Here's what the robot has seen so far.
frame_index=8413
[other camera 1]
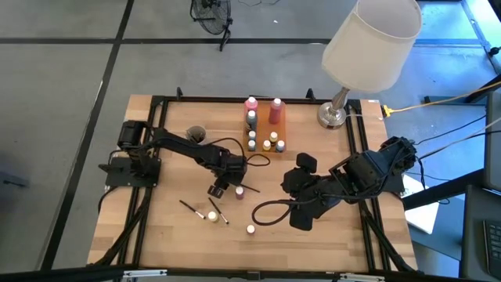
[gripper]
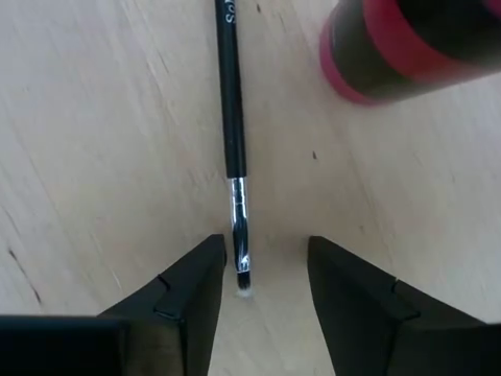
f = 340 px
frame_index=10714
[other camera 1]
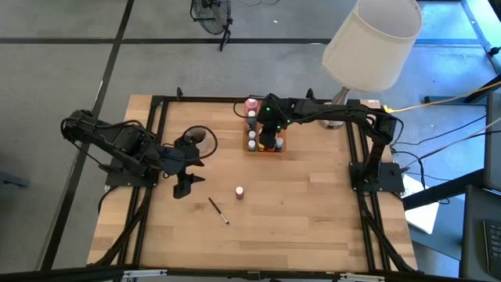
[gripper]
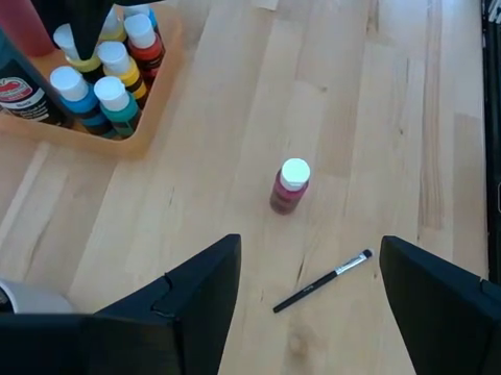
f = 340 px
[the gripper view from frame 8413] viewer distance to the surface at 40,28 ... 3.5 inches
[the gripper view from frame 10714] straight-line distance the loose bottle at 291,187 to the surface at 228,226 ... 4.4 inches
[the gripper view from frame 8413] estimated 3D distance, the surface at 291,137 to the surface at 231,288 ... 1.9 inches
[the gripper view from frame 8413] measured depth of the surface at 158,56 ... 3.6 inches
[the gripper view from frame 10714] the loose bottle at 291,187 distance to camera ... 12.6 inches
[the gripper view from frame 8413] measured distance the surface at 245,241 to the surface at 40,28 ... 3.2 inches
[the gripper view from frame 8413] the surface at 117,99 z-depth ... 3.6 inches
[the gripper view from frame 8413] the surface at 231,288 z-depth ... 4.0 inches
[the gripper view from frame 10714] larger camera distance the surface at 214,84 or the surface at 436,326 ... The surface at 214,84
